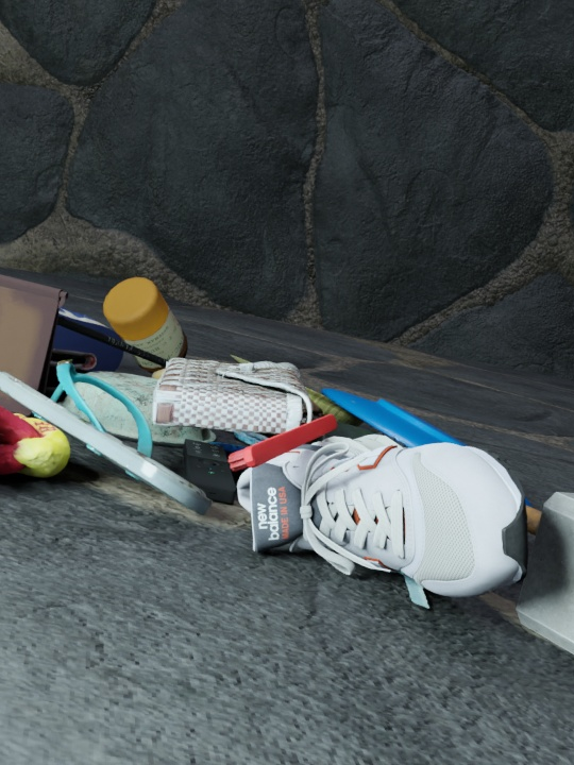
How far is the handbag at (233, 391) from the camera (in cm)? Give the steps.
Edge pixels: (153, 392), (312, 401)
True size parallel to the image plane ≈ 13.3 cm
Size in pixels = √((312 − 153)² + (401 − 392)²) = 159 px
Focal length ≈ 980 px
Distance = focal length × true size ÷ size in pixels = 980 × 13.3 ÷ 159 = 82.0 cm
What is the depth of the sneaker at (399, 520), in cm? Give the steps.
Edge pixels: (238, 500), (526, 534)
True size parallel to the image plane ≈ 17.9 cm
Size in pixels = √((526 − 238)² + (534 − 500)²) = 290 px
Distance = focal length × true size ÷ size in pixels = 980 × 17.9 ÷ 290 = 60.5 cm
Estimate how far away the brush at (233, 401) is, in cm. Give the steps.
Edge pixels: (153, 394), (312, 401)
True size parallel to the image plane ≈ 16.4 cm
Size in pixels = √((312 − 153)² + (401 − 394)²) = 159 px
Distance = focal length × true size ÷ size in pixels = 980 × 16.4 ÷ 159 = 101.1 cm
